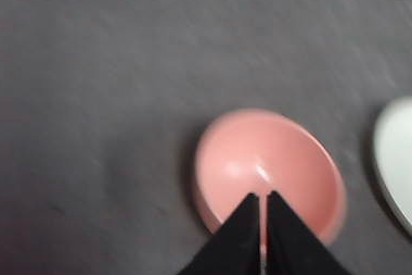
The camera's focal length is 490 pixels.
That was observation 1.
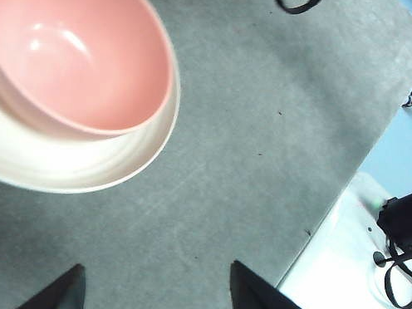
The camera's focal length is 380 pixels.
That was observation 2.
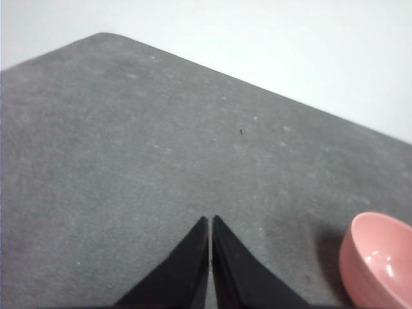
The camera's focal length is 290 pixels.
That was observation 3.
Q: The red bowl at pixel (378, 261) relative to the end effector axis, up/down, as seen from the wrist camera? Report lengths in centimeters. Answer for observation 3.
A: Nudge it 14 cm down.
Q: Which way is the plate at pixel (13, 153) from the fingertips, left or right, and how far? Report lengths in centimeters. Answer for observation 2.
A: 12 cm to the left to line up with the plate at pixel (13, 153).
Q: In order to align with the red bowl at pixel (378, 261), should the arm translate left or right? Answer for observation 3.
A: Right, I think.
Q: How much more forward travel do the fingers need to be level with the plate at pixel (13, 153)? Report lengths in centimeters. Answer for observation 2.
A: About 18 cm.
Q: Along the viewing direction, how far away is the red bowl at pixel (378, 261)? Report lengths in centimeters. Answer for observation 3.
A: About 31 cm from the camera.
